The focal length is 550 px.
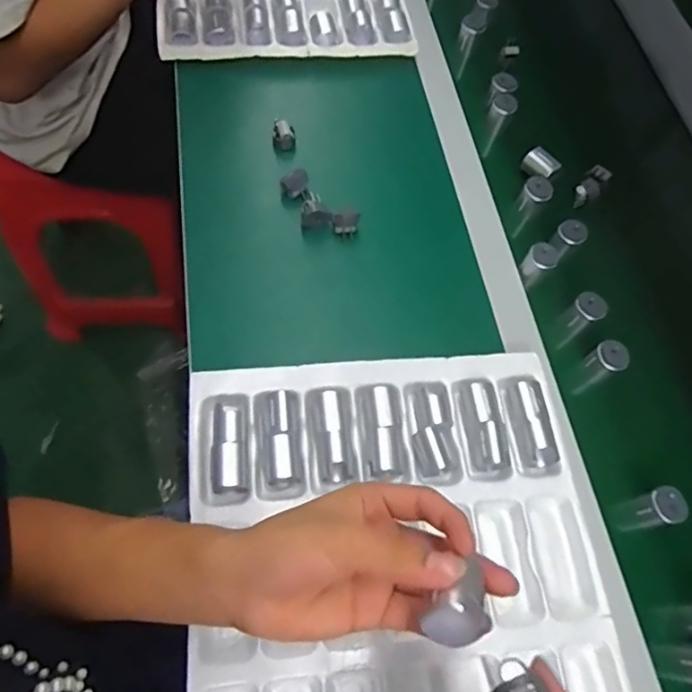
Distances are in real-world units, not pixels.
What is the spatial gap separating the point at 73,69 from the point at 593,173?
0.654 metres

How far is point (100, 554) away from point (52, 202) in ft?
2.420

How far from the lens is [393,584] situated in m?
0.323

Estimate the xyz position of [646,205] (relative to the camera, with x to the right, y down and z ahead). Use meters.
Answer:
(0.382, -0.178, 0.704)

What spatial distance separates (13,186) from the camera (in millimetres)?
896

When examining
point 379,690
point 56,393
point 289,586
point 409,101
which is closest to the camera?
point 289,586

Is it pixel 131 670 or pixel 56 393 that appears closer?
pixel 131 670

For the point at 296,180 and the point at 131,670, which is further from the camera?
the point at 296,180

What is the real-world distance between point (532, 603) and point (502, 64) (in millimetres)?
633

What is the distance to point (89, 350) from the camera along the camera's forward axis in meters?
1.224

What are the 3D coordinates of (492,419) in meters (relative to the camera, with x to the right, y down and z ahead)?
(0.125, 0.062, 0.473)

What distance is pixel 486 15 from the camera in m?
0.726

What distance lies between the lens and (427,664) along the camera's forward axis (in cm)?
40.7

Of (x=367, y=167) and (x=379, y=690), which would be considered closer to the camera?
(x=379, y=690)

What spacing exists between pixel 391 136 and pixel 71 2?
370 millimetres

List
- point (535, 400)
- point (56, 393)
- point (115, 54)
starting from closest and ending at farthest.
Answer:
point (535, 400)
point (115, 54)
point (56, 393)

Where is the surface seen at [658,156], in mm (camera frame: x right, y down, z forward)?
(398, -241, 707)

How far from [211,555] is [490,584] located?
150 mm

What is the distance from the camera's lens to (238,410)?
462 millimetres

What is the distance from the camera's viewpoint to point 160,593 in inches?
12.35

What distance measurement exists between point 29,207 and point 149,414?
49.7cm

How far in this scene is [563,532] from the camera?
0.458 meters

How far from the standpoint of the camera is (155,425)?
3.995 ft
